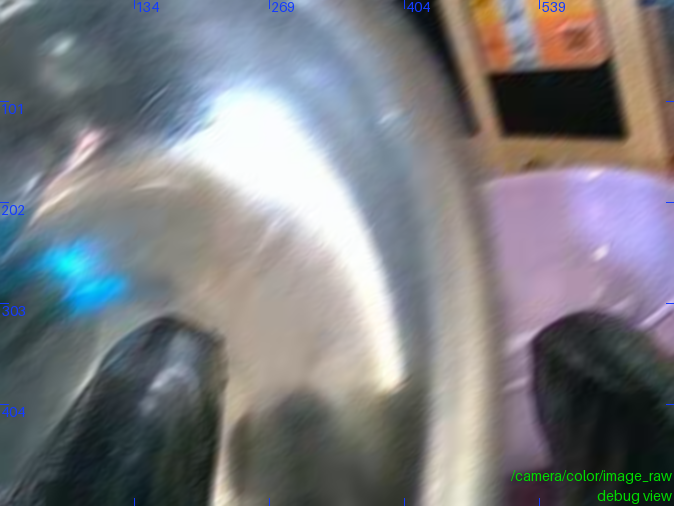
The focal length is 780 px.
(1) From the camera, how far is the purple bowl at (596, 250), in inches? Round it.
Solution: 11 inches.
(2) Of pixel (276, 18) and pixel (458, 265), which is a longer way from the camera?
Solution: Pixel (276, 18).
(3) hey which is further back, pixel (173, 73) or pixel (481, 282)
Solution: Pixel (173, 73).
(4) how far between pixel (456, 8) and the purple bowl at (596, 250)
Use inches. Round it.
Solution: 5 inches.
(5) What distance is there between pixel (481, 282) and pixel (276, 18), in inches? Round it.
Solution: 2 inches.
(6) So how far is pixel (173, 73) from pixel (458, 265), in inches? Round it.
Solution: 3 inches.
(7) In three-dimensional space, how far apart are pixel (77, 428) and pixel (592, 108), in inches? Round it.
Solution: 11 inches.
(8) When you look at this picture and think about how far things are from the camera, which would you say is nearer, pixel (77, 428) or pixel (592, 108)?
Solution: Pixel (77, 428).
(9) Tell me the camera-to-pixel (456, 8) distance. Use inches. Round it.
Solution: 14 inches.
